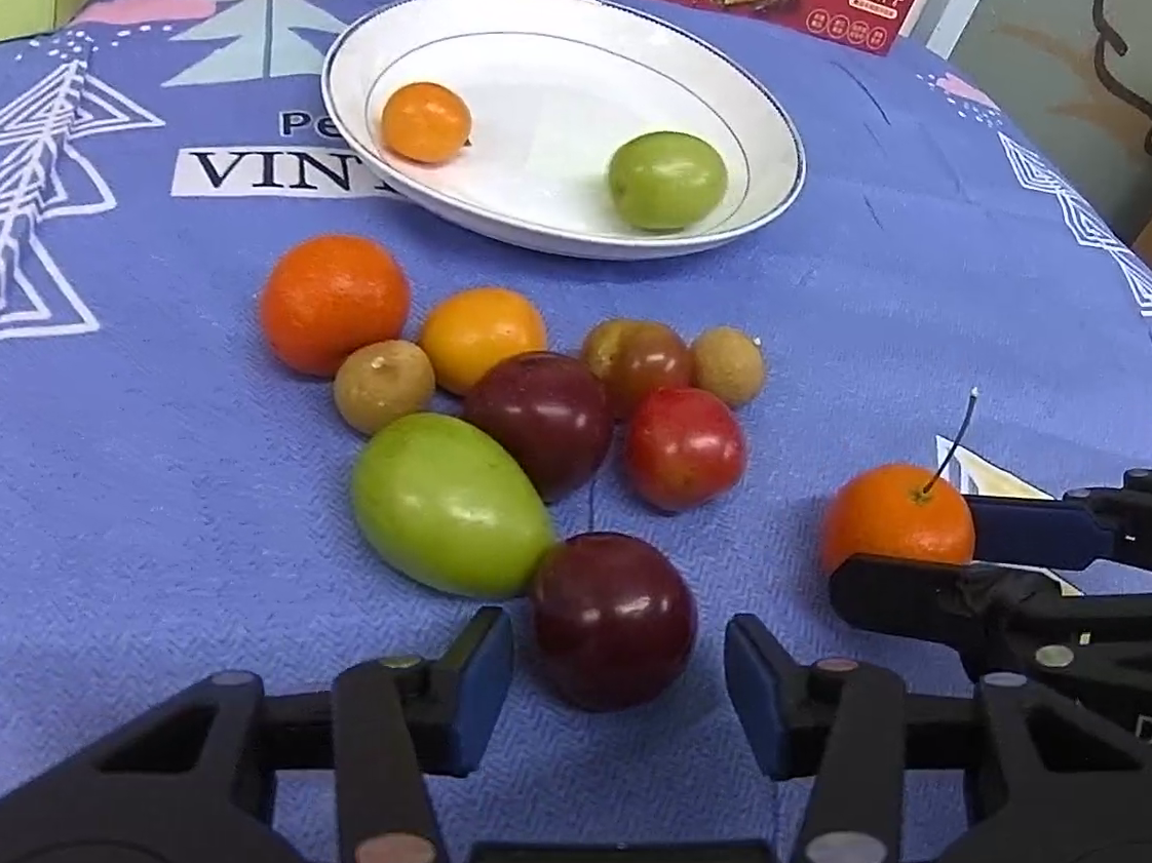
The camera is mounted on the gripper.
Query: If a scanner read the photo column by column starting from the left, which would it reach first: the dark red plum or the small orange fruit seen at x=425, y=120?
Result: the small orange fruit
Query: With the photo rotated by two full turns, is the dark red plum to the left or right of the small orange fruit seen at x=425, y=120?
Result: right
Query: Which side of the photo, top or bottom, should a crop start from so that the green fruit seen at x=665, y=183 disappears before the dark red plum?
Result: top
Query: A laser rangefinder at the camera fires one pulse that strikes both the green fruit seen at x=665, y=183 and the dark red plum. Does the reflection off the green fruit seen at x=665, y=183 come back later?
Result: yes
